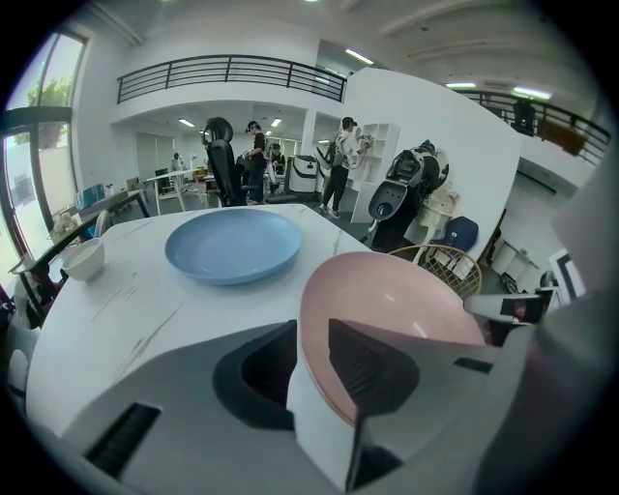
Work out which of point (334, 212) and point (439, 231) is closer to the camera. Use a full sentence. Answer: Of point (439, 231) and point (334, 212), the one nearer the lens is point (439, 231).
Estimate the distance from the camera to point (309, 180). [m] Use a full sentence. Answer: Point (309, 180) lies at roughly 3.22 m from the camera.
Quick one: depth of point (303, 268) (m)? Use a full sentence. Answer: The camera's distance to point (303, 268) comes out to 0.25 m.
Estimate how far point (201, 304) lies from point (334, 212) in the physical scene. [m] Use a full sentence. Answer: Measured point to point, point (334, 212) and point (201, 304) are 2.69 m apart.
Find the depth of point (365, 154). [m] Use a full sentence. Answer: The camera sees point (365, 154) at a depth of 2.44 m.
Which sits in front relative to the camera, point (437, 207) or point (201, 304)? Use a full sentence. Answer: Between point (437, 207) and point (201, 304), the one that comes first in depth is point (201, 304).
